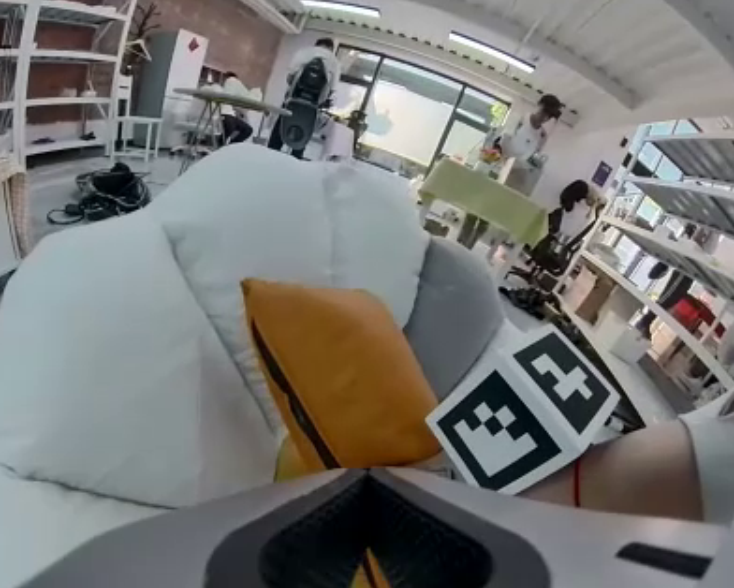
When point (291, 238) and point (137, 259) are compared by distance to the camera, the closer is point (137, 259).
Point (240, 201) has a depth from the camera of 0.296 m.
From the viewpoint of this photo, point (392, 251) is 0.456 m away.
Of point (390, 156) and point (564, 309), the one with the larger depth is point (390, 156).
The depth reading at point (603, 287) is 1.878 m.
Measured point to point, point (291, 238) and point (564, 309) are 2.586 m apart.
